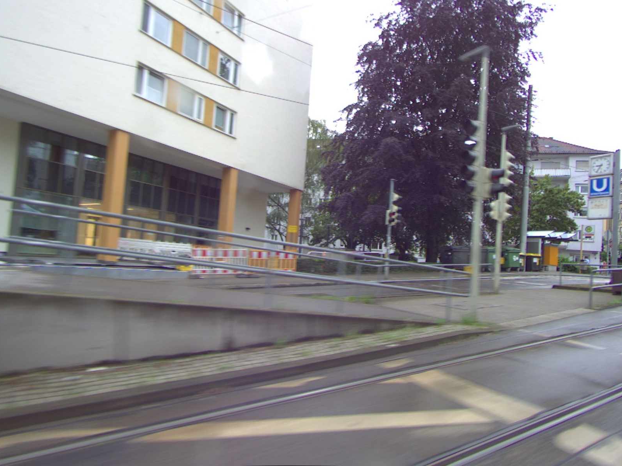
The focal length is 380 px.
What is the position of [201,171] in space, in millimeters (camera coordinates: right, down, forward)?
(-6039, -3242, 20892)

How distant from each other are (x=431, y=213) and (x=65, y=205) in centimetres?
1959

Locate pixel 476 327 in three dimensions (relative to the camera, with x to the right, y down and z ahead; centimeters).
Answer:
(317, 174, 750)

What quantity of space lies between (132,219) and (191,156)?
7.43 m

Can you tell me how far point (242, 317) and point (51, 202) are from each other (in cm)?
1471

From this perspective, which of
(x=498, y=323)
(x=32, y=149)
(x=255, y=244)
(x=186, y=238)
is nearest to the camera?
(x=498, y=323)

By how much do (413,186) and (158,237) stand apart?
1458 cm

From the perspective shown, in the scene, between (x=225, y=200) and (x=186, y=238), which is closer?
(x=225, y=200)

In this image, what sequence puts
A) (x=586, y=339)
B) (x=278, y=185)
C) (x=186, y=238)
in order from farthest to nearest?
(x=278, y=185) > (x=186, y=238) > (x=586, y=339)

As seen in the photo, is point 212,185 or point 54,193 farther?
point 212,185

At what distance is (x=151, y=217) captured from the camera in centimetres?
2073

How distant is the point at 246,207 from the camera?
86.7 feet

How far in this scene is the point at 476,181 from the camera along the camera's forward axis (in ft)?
24.8

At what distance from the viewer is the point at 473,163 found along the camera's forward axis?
7.52 meters

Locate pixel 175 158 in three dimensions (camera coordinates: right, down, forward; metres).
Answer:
(-6.67, -3.51, 18.53)

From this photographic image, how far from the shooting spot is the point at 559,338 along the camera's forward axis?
6825mm

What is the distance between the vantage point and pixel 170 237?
21.5 metres

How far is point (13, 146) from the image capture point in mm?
14683

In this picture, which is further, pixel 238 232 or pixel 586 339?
pixel 238 232

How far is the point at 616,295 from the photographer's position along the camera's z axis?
1242 centimetres

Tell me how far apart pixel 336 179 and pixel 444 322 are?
61.6 ft

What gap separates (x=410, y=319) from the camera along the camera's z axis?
8.35 m

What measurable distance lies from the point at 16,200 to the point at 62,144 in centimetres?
311
